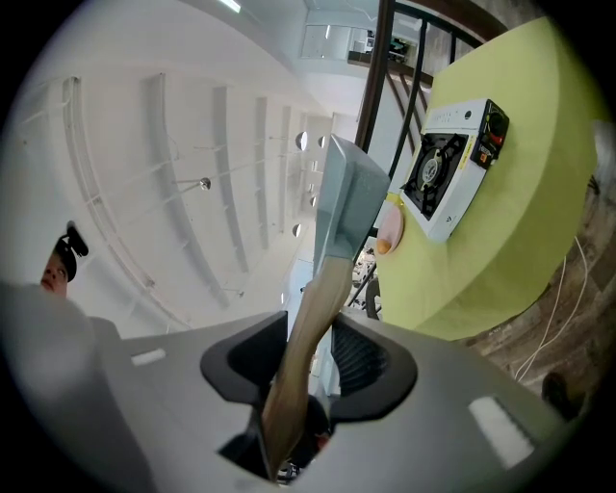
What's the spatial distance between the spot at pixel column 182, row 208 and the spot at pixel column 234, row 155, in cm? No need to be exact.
About 190 centimetres, straight-line.
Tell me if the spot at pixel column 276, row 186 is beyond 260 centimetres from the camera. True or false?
true
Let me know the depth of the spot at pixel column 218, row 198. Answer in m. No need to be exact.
The camera is 3.16 metres from the spot at pixel column 218, row 198.
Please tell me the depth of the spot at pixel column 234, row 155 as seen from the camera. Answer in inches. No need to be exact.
122 inches, roughly.
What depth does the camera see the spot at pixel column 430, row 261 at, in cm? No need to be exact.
Somewhere near 35 centimetres.
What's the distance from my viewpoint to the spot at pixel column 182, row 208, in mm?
About 2114 millimetres.
